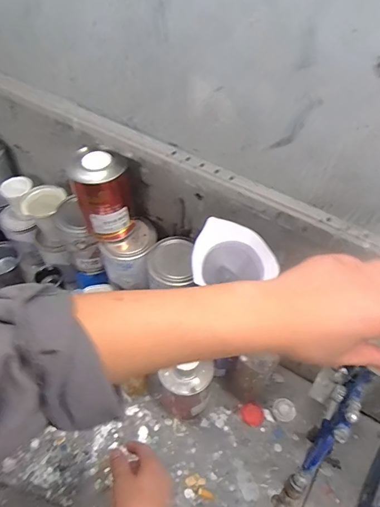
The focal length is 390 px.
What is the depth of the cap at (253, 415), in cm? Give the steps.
Endpoints: (239, 415), (264, 415)
Real size ≈ 4.8 cm
Size in the image = 264 - 239 = 25 px
Distance from the camera = focal length × real size / size in the image = 390 × 4.8 / 25 = 74.9 cm
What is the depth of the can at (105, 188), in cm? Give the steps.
Endpoints: (93, 149), (111, 241)
Real size ≈ 16.6 cm
Size in the image = √((111 - 93)² + (241 - 149)²) = 94 px
Distance from the camera = focal length × real size / size in the image = 390 × 16.6 / 94 = 68.9 cm
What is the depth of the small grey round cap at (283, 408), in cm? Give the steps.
Endpoints: (271, 410), (296, 410)
Real size ≈ 5.1 cm
Size in the image = 296 - 271 = 25 px
Distance from the camera = focal length × real size / size in the image = 390 × 5.1 / 25 = 79.6 cm
